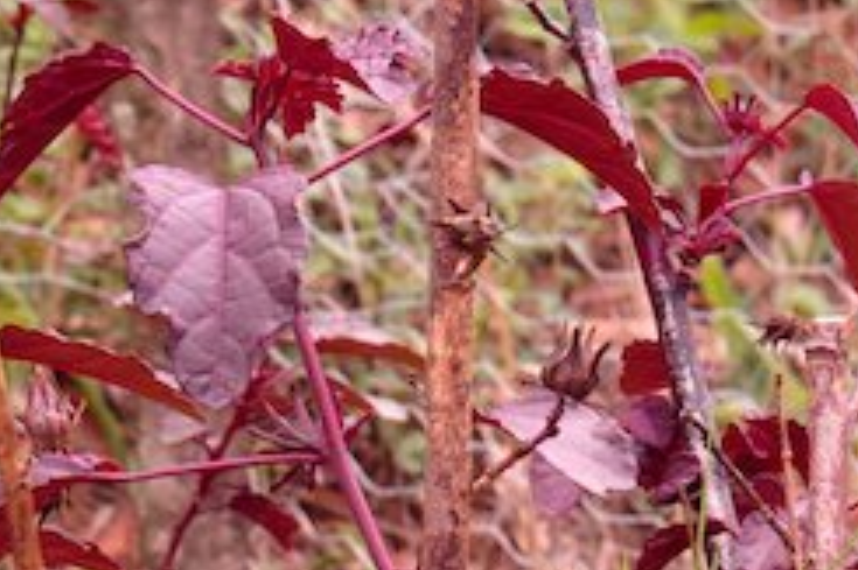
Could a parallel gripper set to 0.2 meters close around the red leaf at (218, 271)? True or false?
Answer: True.
